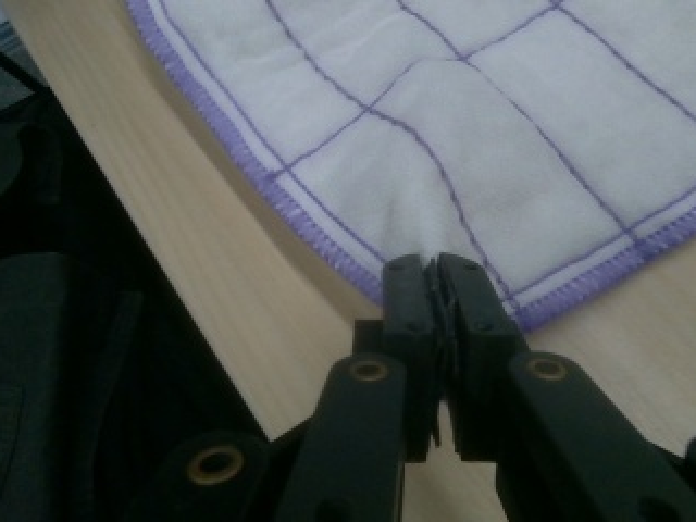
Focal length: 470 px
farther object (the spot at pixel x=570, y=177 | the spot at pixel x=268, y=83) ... the spot at pixel x=268, y=83
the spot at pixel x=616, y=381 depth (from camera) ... 12.2 centimeters
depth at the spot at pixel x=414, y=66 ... 16.6 centimeters
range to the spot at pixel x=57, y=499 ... 19.6 centimeters
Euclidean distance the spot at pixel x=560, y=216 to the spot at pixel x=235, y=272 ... 9.9 centimeters
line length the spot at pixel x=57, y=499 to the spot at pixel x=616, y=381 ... 21.0 centimeters
